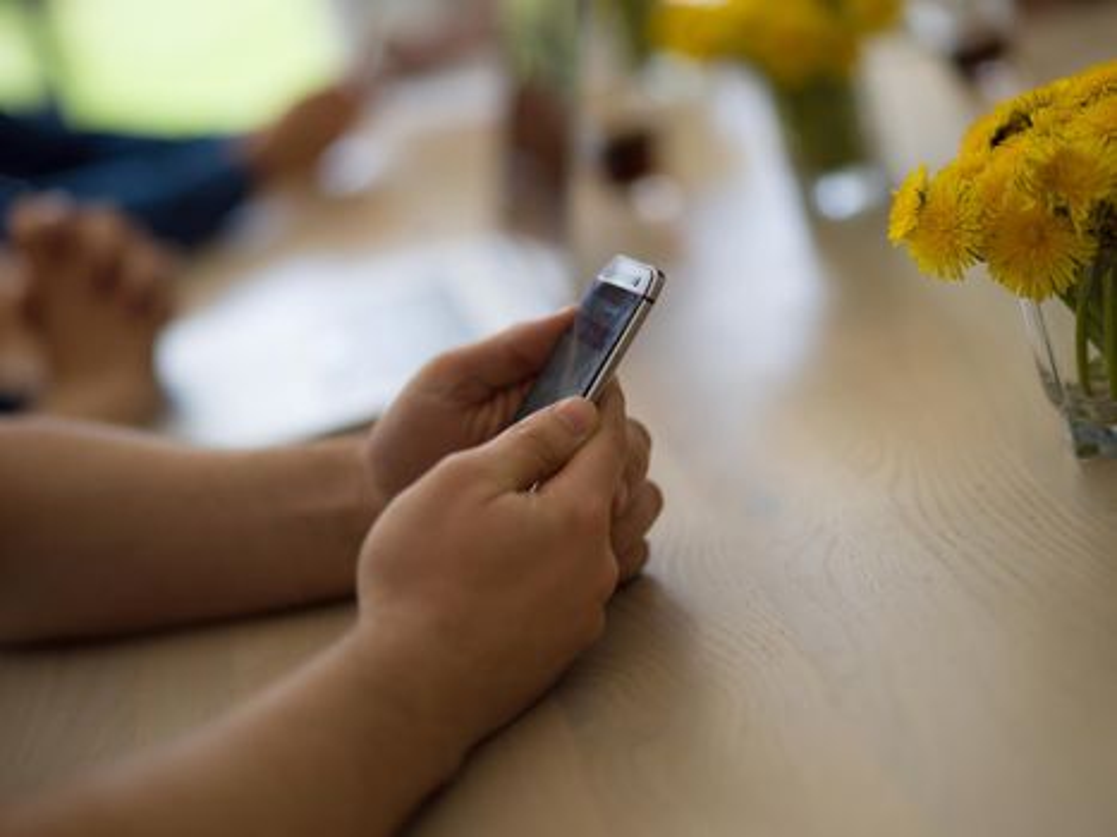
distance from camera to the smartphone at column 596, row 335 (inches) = 32
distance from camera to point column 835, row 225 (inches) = 45
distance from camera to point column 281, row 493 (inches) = 36
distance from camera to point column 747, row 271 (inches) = 44
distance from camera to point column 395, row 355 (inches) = 46
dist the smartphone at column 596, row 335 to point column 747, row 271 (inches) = 13
